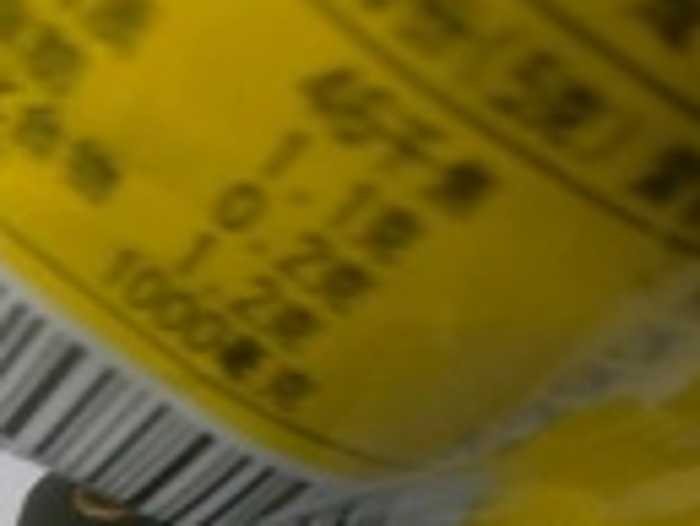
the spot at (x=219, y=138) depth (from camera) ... 38 millimetres.
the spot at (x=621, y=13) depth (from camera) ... 34 millimetres.
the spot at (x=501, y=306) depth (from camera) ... 42 millimetres.
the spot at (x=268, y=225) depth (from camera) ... 40 millimetres.
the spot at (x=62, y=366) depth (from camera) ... 47 millimetres.
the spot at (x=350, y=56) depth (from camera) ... 36 millimetres.
